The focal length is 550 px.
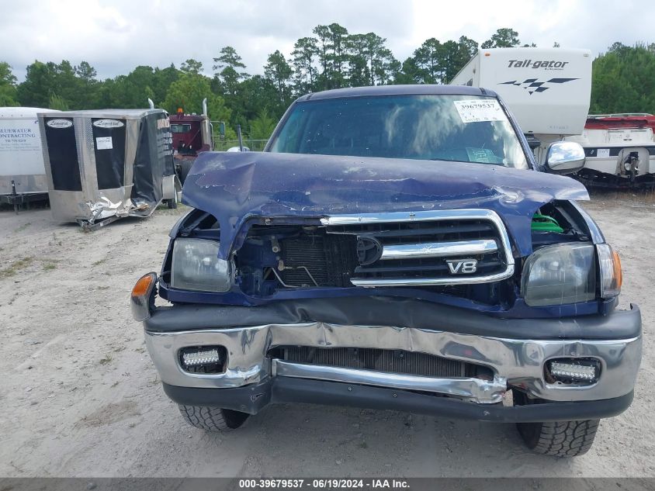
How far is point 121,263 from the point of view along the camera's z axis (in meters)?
7.99

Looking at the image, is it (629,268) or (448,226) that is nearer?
(448,226)

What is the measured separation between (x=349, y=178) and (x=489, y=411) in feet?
4.03

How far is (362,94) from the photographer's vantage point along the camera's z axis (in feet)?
14.1

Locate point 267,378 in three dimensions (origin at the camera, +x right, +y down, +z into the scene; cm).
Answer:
(-29, 64, 263)

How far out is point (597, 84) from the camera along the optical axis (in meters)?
36.9

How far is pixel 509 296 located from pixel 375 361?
70 centimetres

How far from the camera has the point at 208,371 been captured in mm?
2686

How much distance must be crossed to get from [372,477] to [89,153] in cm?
972

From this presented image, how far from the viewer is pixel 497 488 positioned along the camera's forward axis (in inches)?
109

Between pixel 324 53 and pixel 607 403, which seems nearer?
pixel 607 403

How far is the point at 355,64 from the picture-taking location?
67.2 m

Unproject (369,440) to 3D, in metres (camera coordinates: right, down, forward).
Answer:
(0.25, 1.14, 3.21)

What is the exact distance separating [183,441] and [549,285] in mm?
2261

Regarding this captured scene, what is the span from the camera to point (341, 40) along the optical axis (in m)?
69.1

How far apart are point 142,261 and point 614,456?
6.58 meters

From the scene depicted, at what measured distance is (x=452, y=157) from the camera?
364 centimetres

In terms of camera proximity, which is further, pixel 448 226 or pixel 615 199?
pixel 615 199

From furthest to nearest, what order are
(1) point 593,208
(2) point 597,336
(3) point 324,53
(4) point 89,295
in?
1. (3) point 324,53
2. (1) point 593,208
3. (4) point 89,295
4. (2) point 597,336

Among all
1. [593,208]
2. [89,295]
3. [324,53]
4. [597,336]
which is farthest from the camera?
[324,53]

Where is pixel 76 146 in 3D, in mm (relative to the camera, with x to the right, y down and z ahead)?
(-4872, -1913, 10675)

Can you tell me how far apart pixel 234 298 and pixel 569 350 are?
1.51 metres

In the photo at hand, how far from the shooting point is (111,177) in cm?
1109
